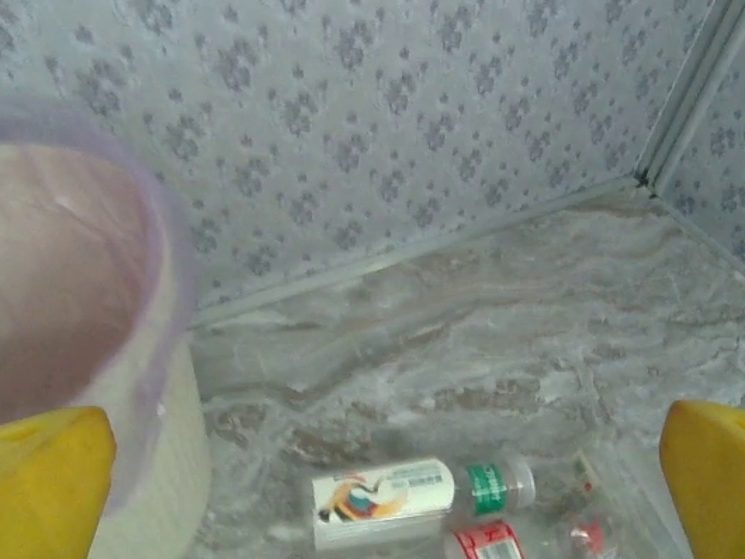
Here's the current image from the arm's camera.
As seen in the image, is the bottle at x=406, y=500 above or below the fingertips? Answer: below
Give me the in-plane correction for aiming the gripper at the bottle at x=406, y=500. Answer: right 22 millimeters; down 326 millimeters
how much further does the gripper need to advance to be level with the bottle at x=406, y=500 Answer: approx. 243 millimeters
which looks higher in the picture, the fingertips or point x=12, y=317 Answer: point x=12, y=317
